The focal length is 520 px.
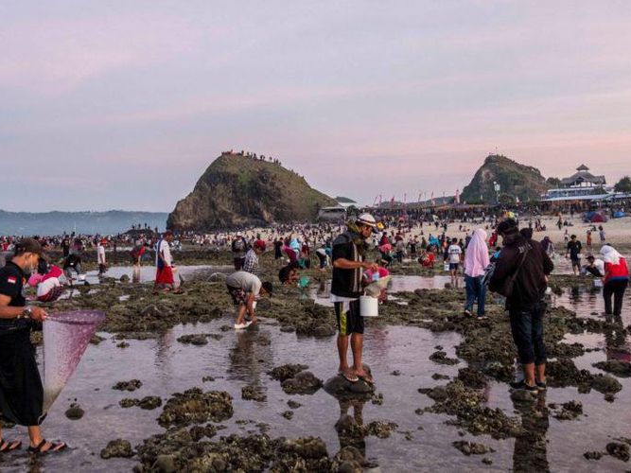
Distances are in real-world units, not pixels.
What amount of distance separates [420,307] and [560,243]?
3980cm

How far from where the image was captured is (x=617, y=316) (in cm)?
1311

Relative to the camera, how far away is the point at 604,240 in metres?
48.1

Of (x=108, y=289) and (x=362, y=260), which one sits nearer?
(x=362, y=260)

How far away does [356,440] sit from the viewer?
5.73 m

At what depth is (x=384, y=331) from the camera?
1196cm

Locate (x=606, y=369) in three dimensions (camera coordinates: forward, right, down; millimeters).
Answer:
(8423, 4654, 2126)

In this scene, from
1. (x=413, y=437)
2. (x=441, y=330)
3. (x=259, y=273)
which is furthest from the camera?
(x=259, y=273)

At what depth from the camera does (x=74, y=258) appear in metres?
21.5

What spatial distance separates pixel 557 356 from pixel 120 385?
7.35 meters

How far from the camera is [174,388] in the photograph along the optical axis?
304 inches

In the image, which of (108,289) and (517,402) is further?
(108,289)

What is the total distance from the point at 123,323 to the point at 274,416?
774cm

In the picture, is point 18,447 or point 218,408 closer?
point 18,447

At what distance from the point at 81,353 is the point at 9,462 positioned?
1.29 m

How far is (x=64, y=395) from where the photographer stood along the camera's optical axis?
734cm

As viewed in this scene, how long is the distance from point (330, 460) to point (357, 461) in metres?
0.27

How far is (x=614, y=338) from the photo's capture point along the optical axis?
1071 centimetres

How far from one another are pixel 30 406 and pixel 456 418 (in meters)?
4.77

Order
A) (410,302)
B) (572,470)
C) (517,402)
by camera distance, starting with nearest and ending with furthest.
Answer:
(572,470) → (517,402) → (410,302)

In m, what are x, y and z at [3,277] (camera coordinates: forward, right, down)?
(5.25, -3.15, 0.42)

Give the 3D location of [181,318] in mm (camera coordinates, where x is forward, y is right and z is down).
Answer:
(13576, -3495, 2131)

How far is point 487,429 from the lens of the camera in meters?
5.96
